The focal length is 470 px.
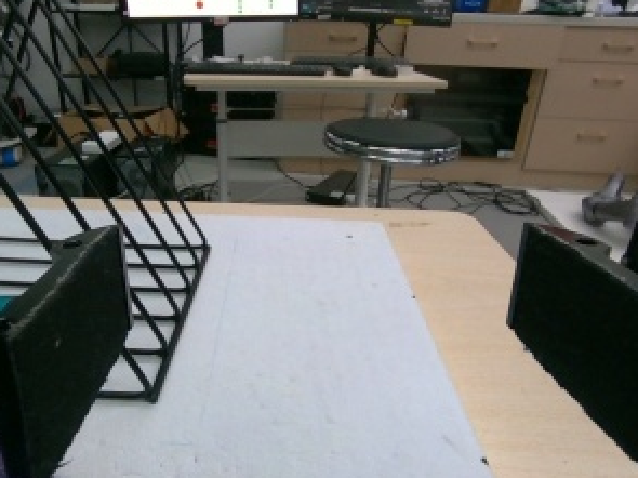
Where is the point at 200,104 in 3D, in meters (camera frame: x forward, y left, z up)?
(2.711, 0.707, 0.794)

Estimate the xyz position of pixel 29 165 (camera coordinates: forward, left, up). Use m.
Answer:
(2.528, 1.665, 0.422)

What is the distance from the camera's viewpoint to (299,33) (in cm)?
234.9

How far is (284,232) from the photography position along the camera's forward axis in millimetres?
393

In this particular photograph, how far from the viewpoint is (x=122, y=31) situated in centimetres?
293.0

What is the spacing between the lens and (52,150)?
2.775 meters

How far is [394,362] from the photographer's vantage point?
0.833 ft

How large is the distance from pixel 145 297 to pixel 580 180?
2.776 metres

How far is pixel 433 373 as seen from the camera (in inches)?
9.79

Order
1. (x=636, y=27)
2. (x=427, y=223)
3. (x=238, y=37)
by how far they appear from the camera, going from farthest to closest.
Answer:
(x=238, y=37)
(x=636, y=27)
(x=427, y=223)

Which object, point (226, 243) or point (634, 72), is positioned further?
point (634, 72)

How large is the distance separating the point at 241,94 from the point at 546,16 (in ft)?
4.987

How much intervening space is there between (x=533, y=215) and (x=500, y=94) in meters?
0.676

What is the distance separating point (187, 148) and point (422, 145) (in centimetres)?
218.2

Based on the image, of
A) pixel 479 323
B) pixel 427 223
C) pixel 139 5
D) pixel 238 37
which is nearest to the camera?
pixel 479 323

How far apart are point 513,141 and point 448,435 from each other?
264.7cm

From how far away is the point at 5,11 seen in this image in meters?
2.513

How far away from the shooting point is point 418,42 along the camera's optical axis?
7.494 ft

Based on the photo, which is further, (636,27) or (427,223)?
(636,27)

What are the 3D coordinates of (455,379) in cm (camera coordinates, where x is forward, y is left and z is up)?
(26.2, -7.2, -7.5)

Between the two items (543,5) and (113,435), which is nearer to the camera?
(113,435)

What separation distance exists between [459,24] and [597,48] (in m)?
0.673

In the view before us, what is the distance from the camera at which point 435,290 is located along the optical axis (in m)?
0.357
